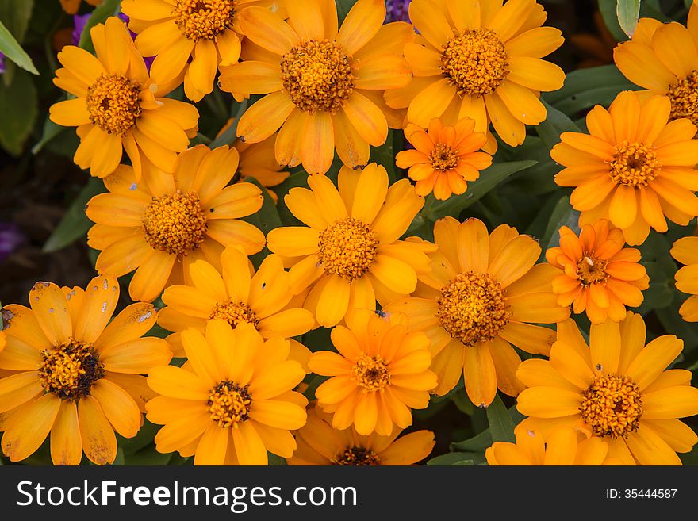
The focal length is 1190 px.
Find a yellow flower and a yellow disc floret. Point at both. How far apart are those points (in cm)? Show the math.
Yellow flower: pixel (483, 306), depth ≈ 25.5 cm
Yellow disc floret: pixel (317, 76), depth ≈ 25.7 cm
Offset in the image plane ≈ 6.1 cm
Depth offset = 25.7 - 25.5 = 0.2 cm
Distance = sqrt(offset in the image plane^2 + depth offset^2) = sqrt(6.1^2 + 0.2^2) = 6.1 cm
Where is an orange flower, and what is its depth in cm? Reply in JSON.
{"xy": [597, 272], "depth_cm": 24.7}
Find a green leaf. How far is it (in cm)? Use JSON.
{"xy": [472, 191], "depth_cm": 27.1}
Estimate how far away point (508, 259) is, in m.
0.259
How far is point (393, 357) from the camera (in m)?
0.243
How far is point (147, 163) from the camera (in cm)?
27.6
